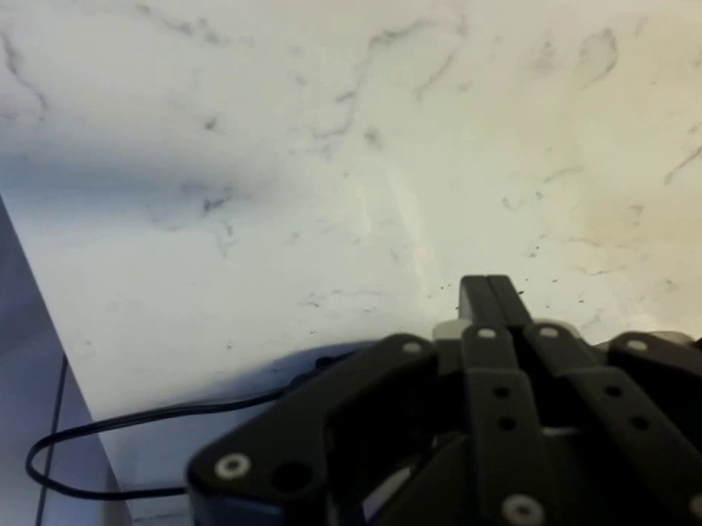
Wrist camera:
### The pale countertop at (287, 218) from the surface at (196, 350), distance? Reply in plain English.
The distance is about 12.3 cm.

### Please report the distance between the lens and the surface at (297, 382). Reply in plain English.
Roughly 37.1 cm from the viewpoint.

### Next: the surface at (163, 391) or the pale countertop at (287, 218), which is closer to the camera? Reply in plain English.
the pale countertop at (287, 218)

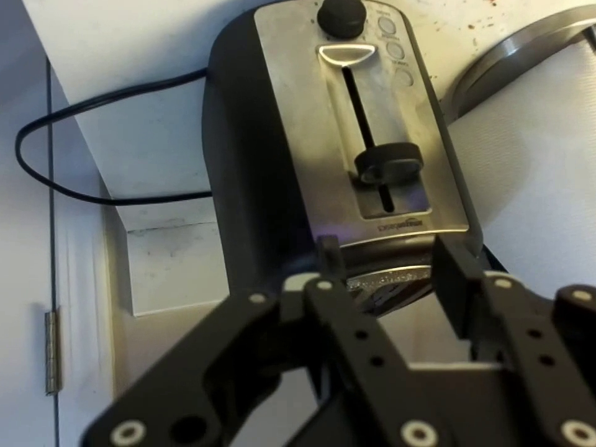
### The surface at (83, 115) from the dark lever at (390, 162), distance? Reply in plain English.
The distance is about 26.5 cm.

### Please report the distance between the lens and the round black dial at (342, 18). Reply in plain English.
Roughly 26.6 cm from the viewpoint.

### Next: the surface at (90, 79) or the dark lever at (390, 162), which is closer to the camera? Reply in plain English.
the dark lever at (390, 162)

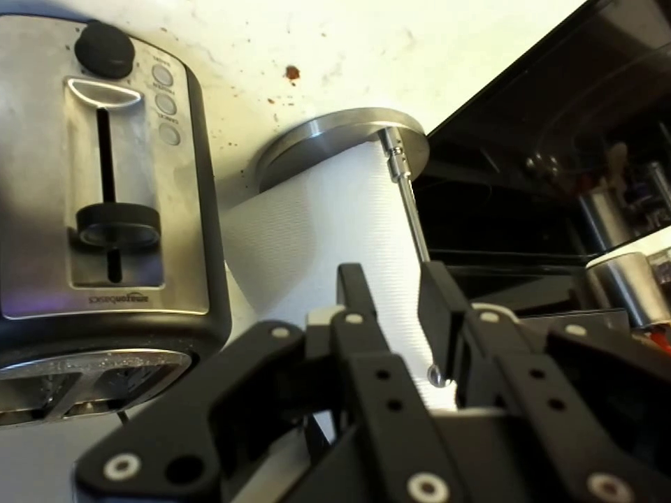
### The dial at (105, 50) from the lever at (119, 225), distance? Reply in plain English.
The distance is about 10.2 cm.

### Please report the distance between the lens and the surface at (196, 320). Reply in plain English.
Roughly 24.5 cm from the viewpoint.

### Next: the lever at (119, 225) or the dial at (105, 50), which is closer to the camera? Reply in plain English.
the lever

